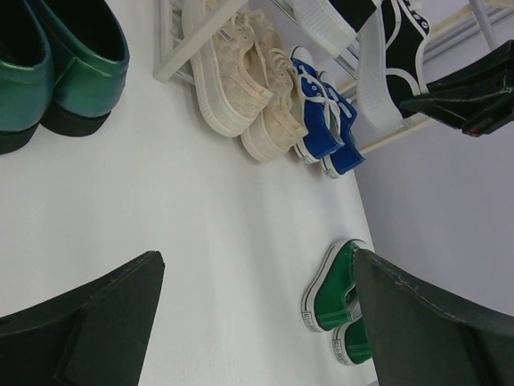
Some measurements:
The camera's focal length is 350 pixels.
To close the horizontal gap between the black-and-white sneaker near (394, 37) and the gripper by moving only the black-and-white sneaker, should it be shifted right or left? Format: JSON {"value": "left"}
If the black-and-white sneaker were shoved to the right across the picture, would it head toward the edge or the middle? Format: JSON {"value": "the edge"}
